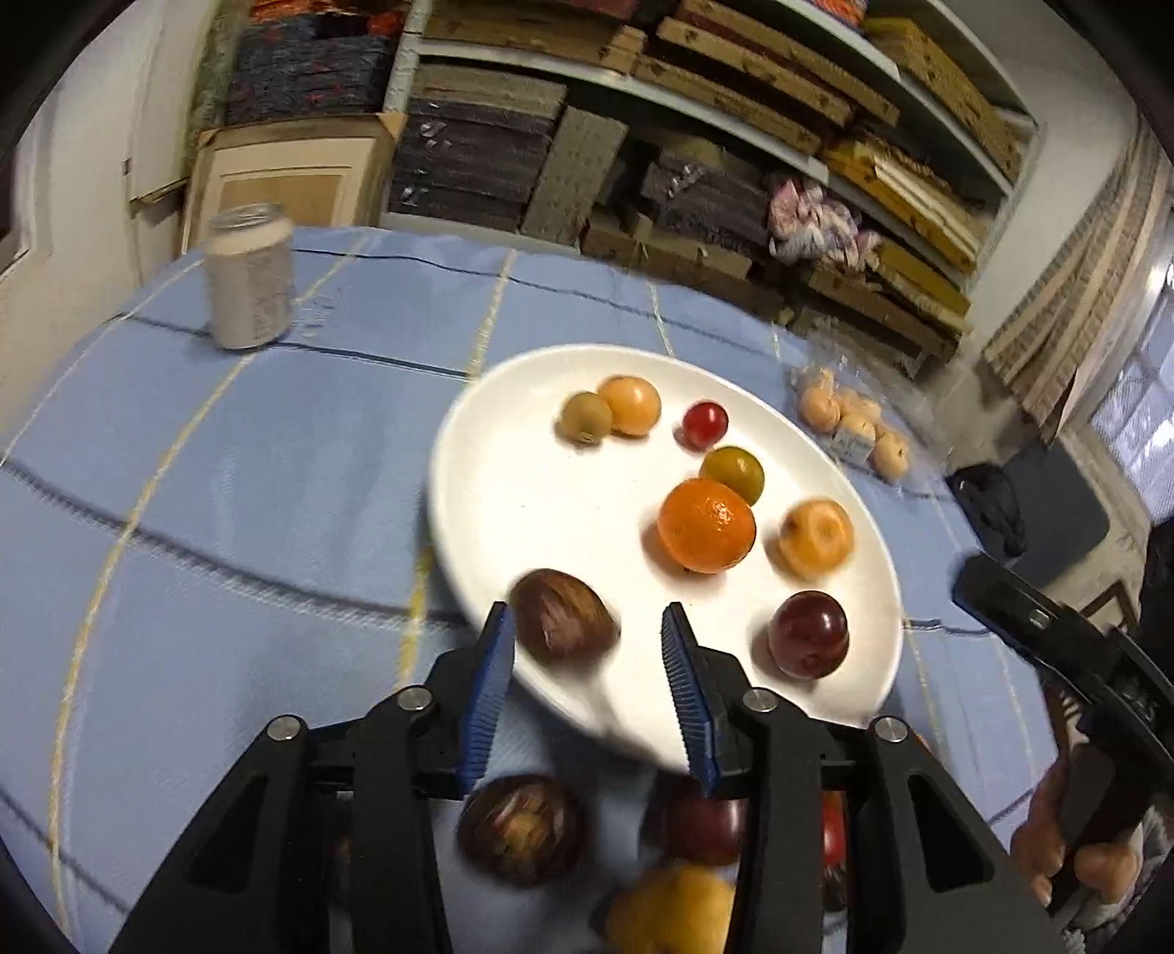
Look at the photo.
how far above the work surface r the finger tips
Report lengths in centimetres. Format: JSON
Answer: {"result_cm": 5.4}
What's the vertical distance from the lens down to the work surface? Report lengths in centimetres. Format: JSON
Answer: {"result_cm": 17.0}
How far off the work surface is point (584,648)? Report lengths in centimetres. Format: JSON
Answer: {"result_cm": 3.4}
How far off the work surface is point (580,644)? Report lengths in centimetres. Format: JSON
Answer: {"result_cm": 3.6}
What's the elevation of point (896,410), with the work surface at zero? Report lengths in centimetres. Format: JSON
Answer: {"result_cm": 5.5}
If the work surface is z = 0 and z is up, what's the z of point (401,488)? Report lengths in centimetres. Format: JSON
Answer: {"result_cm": 0.0}
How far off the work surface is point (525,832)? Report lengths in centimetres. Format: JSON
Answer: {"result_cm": 2.3}
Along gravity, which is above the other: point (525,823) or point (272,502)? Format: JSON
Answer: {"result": "point (525,823)"}
